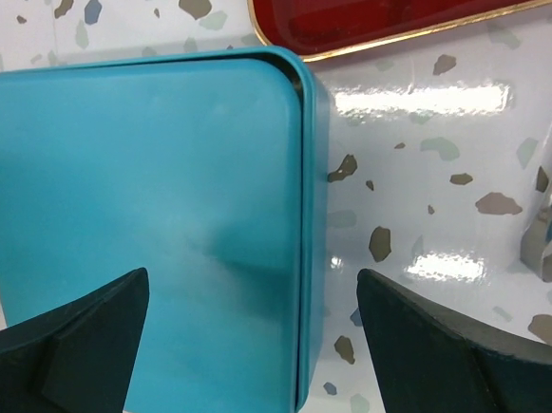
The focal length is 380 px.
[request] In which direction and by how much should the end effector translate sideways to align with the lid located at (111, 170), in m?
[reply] 0.07 meters left to line up with the lid located at (111, 170).
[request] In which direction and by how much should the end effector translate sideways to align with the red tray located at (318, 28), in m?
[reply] 0.03 meters right to line up with the red tray located at (318, 28).
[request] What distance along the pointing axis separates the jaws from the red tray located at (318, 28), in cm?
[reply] It's 13 centimeters.
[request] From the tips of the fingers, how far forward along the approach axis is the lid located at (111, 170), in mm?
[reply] About 53 millimeters, forward only.
